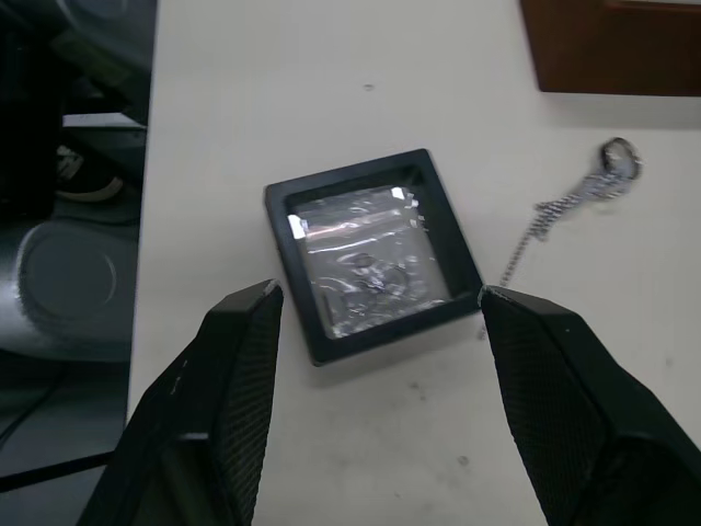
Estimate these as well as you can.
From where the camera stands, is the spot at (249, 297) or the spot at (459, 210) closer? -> The spot at (249, 297) is in front.
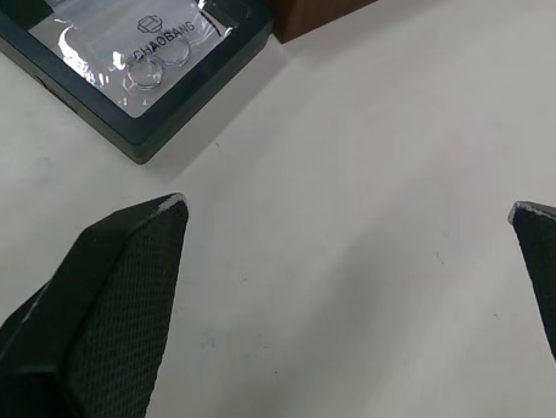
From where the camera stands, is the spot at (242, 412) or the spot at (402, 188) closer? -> The spot at (242, 412) is in front.
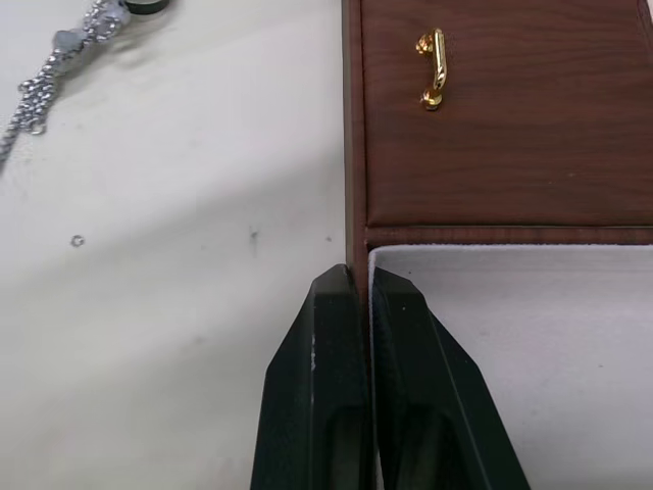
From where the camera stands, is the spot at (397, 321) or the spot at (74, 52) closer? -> The spot at (397, 321) is in front.
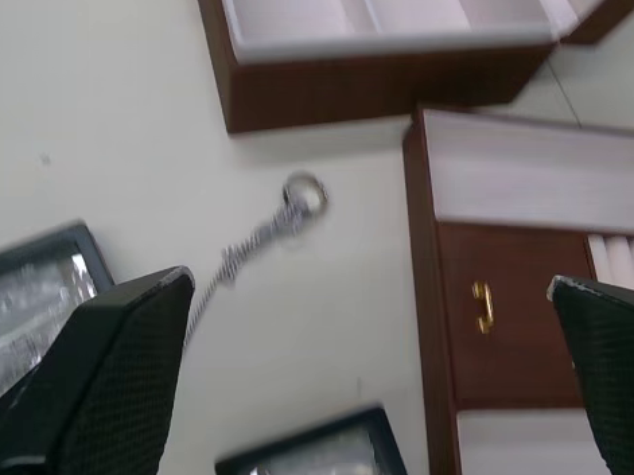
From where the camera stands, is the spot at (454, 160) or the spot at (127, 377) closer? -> The spot at (127, 377) is in front.
